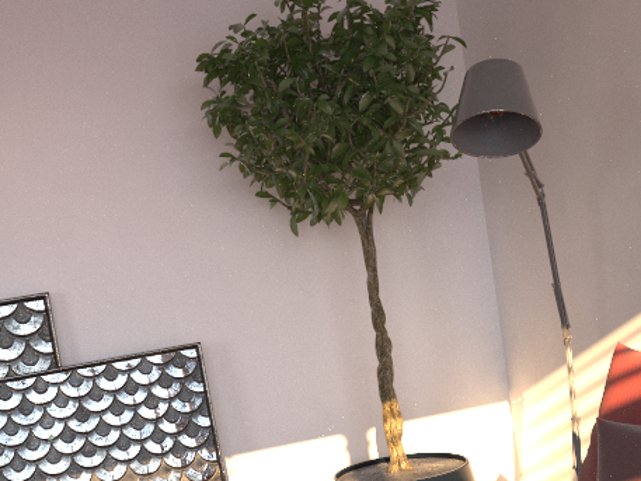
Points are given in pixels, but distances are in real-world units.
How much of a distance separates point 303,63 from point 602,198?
911 mm

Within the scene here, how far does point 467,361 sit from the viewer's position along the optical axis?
13.9ft

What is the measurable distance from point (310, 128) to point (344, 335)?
96cm

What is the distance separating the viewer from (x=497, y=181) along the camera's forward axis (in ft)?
13.7

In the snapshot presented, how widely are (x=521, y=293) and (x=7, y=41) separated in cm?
181

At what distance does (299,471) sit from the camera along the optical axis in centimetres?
405

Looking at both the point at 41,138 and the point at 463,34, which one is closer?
the point at 41,138

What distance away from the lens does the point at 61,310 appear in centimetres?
382

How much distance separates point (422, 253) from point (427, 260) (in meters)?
0.03

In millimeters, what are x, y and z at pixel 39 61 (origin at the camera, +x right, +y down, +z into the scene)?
(-863, -554, 3830)

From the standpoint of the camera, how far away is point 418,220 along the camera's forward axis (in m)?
4.21

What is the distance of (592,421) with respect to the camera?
3.79m

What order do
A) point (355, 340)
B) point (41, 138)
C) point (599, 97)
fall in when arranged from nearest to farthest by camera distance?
point (599, 97) < point (41, 138) < point (355, 340)

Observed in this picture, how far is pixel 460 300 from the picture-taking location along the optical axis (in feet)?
13.9

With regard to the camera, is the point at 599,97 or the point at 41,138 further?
the point at 41,138

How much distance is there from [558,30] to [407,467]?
133 cm

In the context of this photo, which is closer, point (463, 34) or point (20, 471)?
point (20, 471)

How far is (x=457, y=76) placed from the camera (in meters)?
4.26

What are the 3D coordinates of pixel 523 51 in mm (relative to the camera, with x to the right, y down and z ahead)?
(599, -558, 3888)

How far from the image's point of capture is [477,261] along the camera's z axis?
4269 millimetres

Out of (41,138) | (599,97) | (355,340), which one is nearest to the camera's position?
(599,97)

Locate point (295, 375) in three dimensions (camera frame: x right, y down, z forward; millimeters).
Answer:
(-81, 439, 4058)

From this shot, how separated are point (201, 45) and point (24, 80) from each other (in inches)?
22.5
